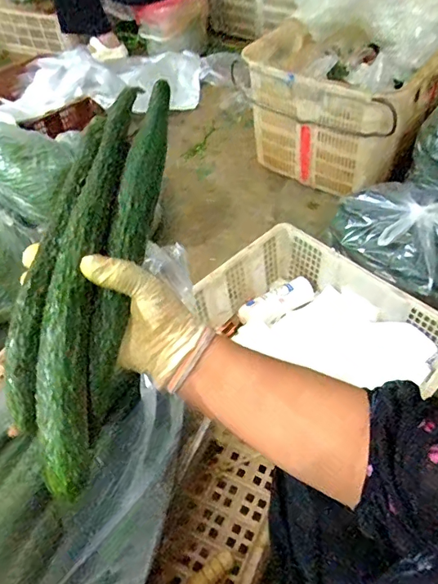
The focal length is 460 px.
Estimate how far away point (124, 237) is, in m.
0.385
